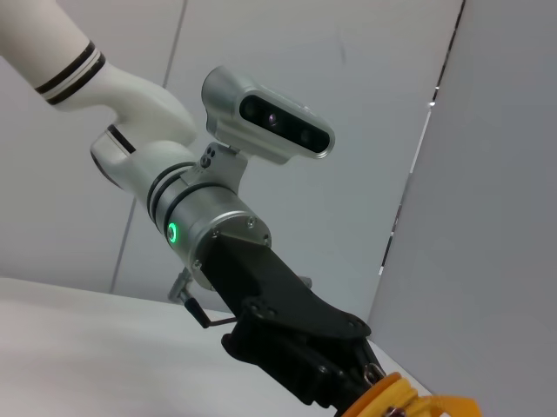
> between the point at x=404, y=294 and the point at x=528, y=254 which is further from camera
The point at x=404, y=294.
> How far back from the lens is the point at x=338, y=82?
About 83.8 cm.
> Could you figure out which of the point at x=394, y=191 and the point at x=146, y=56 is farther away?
The point at x=394, y=191.
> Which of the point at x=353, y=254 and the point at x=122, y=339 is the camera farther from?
The point at x=353, y=254.
